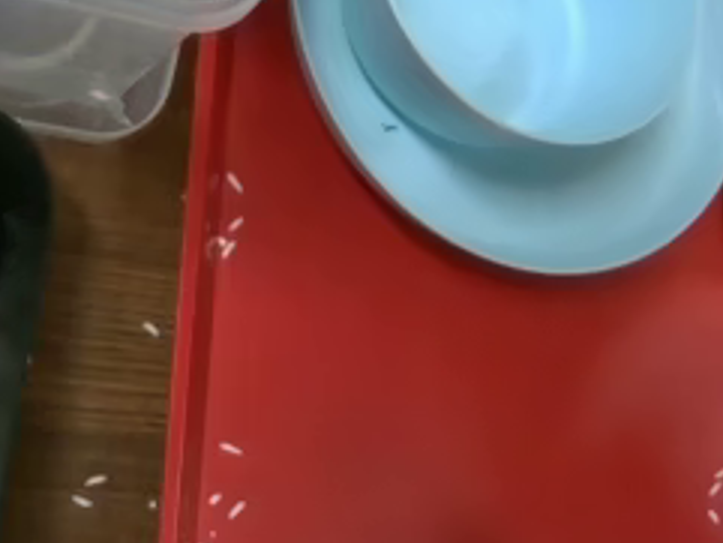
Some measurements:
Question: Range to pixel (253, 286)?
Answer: 299mm

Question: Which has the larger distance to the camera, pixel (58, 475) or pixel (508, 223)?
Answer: Pixel (508, 223)

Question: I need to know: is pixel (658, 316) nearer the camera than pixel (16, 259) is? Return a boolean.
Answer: False

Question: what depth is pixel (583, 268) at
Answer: 339mm

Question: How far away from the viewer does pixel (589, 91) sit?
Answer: 350mm

